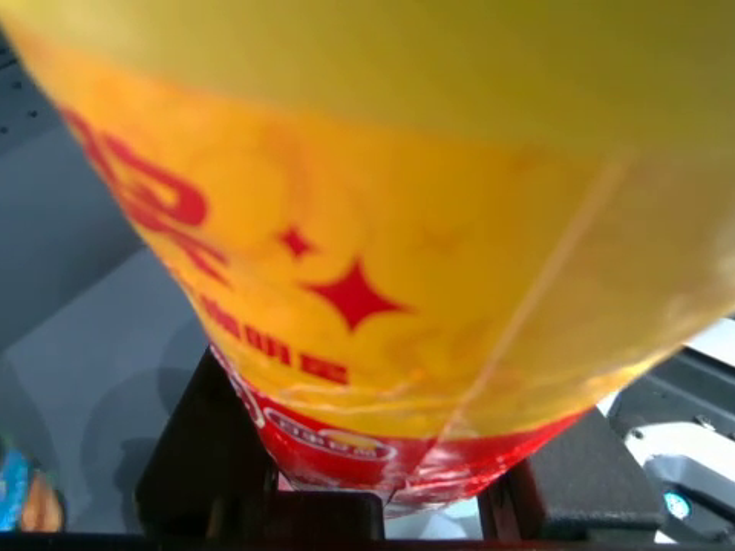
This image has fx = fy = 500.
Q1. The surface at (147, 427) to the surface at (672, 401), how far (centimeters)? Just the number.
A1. 43.2

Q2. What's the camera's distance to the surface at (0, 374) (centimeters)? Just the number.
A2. 24.8

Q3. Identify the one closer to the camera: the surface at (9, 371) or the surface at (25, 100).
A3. surface at (9, 371)

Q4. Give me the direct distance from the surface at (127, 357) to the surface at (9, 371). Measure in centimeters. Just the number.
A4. 6.1

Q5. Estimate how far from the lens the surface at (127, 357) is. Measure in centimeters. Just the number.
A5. 26.4

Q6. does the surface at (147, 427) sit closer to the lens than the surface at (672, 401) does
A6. Yes.

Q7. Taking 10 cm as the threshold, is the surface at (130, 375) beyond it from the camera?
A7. Yes.

